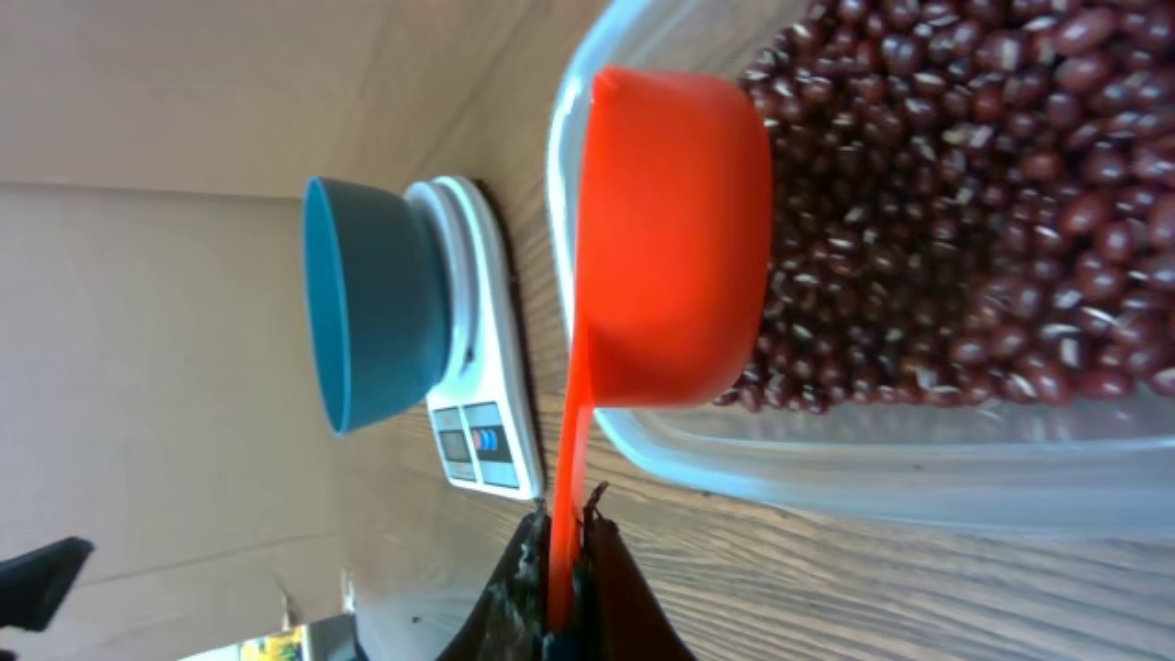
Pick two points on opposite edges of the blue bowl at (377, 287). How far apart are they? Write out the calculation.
True span ≈ 13.8 cm
Edges: (366, 186), (389, 416)
Span in pixels = √((389 − 366)² + (416 − 186)²) = 231 px
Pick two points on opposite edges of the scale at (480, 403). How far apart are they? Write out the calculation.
True span ≈ 21.2 cm
Edges: (442, 177), (493, 492)
Span in pixels = √((493 − 442)² + (492 − 177)²) = 319 px
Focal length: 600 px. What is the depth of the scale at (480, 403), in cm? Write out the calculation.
Depth = focal length × true span / span in pixels = 600 × 21.2 / 319 = 39.9 cm
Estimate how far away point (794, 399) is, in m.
0.15
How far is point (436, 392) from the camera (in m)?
0.46
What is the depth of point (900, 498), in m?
0.10
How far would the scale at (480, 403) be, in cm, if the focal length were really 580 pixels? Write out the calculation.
Depth = focal length × true span / span in pixels = 580 × 21.2 / 319 = 38.5 cm
